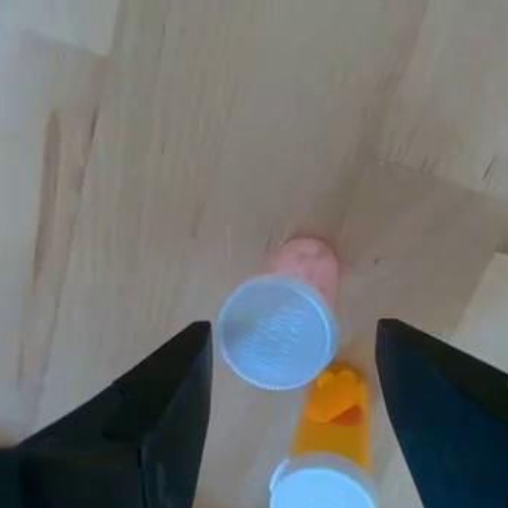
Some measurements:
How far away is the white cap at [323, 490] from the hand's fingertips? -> about 0.034 metres
